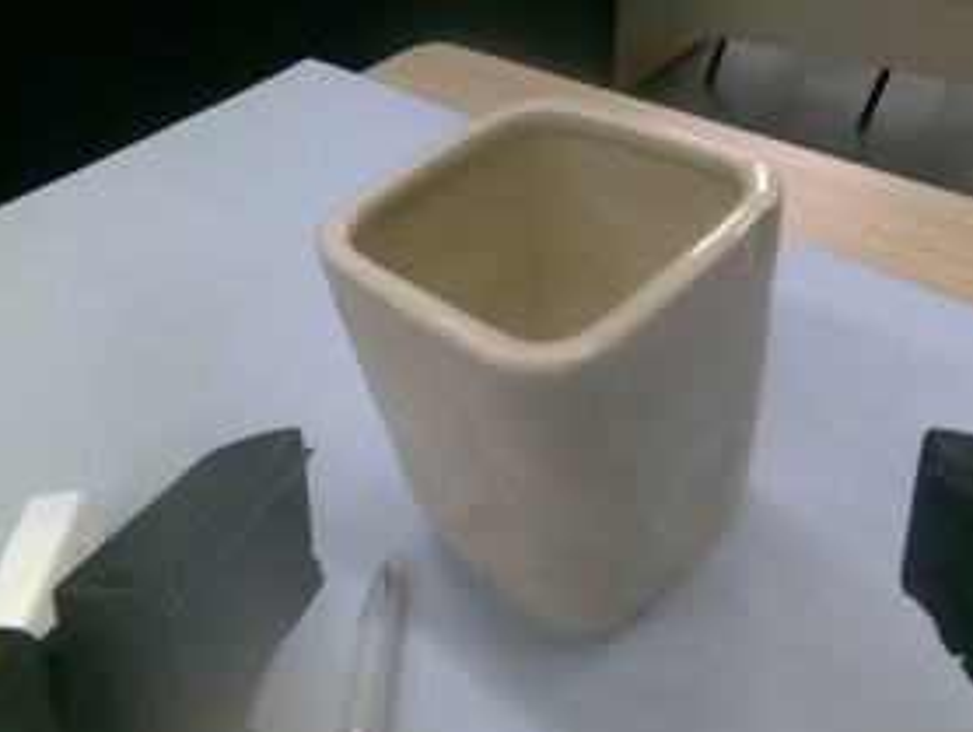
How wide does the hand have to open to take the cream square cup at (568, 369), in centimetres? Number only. 10
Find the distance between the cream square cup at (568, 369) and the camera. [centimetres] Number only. 13
